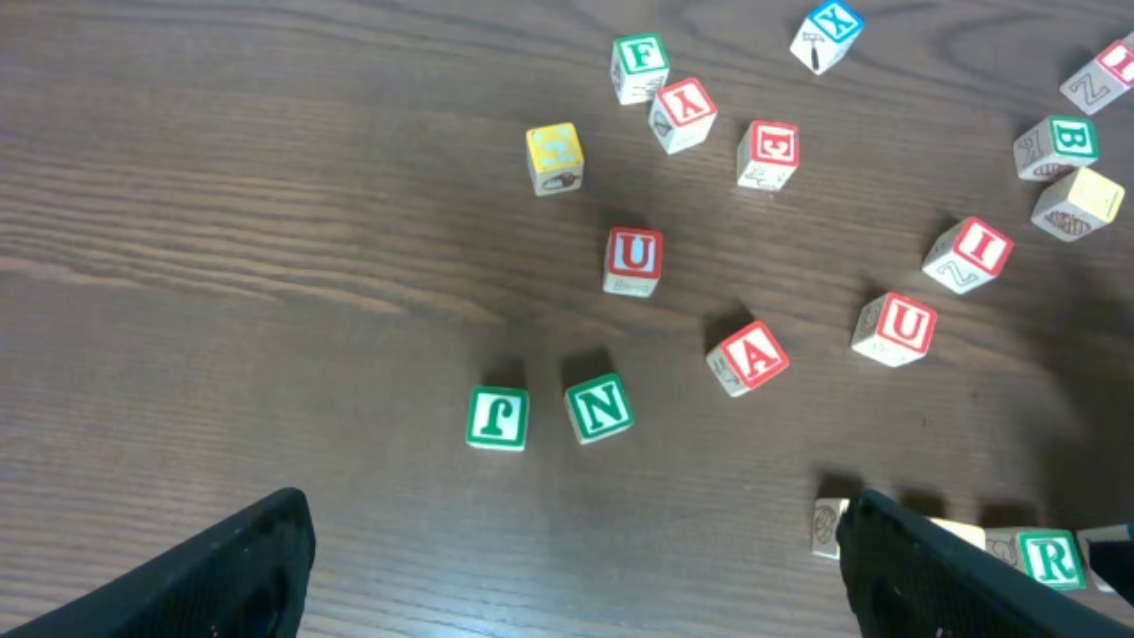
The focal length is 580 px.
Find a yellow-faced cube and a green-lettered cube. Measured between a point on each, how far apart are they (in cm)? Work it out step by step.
Yellow-faced cube: at (553, 140), depth ≈ 35.0 cm
Green-lettered cube: at (498, 408), depth ≈ 30.2 cm
Offset in the image plane ≈ 15.7 cm
Depth offset = 35.0 - 30.2 = 4.8 cm
Distance = sqrt(offset in the image plane^2 + depth offset^2) = sqrt(15.7^2 + 4.8^2) = 16.4 cm
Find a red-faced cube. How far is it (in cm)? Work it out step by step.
Position in the image: (746, 360)
Edges: (718, 379), (775, 341)
Apparent span = sqrt((775 - 718)^2 + (379 - 341)^2) = 69 px
Actual span ≈ 3.9 cm
Distance from the camera = focal length * actual span / apparent span = 580 * 3.9 / 69 = 32.8 cm
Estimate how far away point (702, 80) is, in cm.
40.6
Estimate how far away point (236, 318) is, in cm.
34.1
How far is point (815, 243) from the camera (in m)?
0.37
